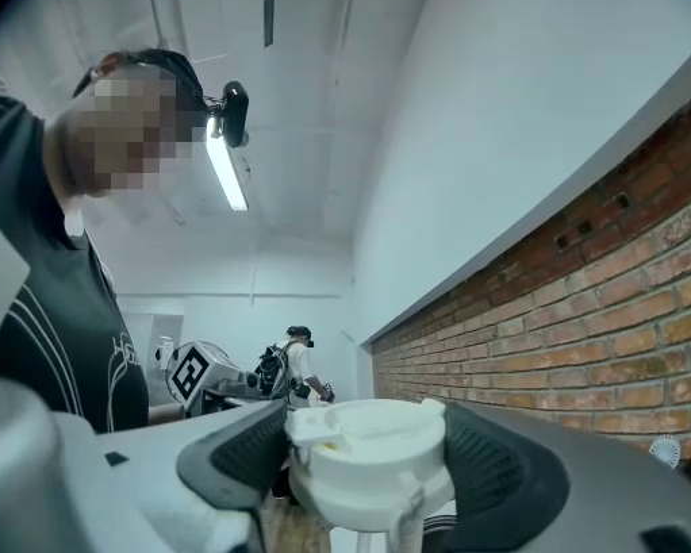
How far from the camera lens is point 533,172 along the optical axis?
1.124ft

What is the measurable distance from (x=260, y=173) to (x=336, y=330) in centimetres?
205.0

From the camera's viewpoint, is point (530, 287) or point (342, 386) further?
point (342, 386)

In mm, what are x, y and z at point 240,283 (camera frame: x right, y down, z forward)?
(-1413, 71, 2611)

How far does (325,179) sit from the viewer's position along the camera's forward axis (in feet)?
7.288

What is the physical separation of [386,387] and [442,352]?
42.43 inches

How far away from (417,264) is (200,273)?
2.862 metres

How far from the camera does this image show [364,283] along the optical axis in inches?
84.72

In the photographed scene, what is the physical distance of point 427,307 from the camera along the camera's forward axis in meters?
1.094

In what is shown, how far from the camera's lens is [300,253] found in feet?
9.559

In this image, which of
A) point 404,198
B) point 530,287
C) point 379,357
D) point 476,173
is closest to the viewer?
point 530,287

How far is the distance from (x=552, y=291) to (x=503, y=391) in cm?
36.9

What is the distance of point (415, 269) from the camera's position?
97.6 cm

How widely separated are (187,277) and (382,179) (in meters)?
2.777

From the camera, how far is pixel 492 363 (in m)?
0.573

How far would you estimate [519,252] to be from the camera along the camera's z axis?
510mm

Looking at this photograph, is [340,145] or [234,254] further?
[234,254]

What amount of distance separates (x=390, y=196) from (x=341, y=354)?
1.874m

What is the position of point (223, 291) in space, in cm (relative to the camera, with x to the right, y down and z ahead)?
(-161.8, 17.1, 253.3)

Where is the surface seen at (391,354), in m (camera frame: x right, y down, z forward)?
(0.394, 0.681, 1.654)

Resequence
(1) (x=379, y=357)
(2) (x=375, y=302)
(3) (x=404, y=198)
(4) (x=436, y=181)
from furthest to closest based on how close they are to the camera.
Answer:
1. (1) (x=379, y=357)
2. (2) (x=375, y=302)
3. (3) (x=404, y=198)
4. (4) (x=436, y=181)

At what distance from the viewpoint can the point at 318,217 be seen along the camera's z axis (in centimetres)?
278.8

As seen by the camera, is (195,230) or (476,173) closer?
(476,173)
